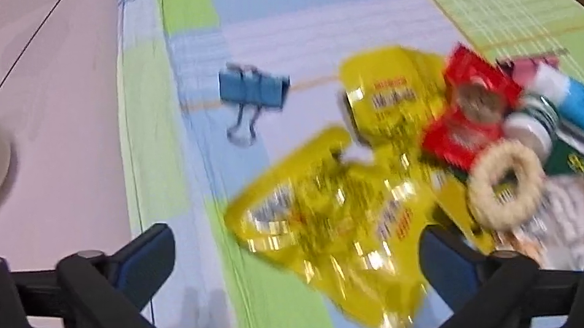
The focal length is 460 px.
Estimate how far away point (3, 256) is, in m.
0.232
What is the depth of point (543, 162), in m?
0.231
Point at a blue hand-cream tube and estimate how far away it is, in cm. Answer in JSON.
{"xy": [580, 104], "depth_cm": 25.0}
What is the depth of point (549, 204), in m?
0.220
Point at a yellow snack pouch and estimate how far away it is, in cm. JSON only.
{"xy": [341, 223], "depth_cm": 22.5}
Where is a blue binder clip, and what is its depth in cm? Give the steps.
Position in the image: (260, 91)
Endpoints: (233, 143), (257, 69)
Apparent span = √((257 - 233)² + (143 - 69)²) = 78 px
True span ≈ 4.7 cm
Distance from the camera = focal length · true span / apparent span = 460 · 4.7 / 78 = 27.7 cm
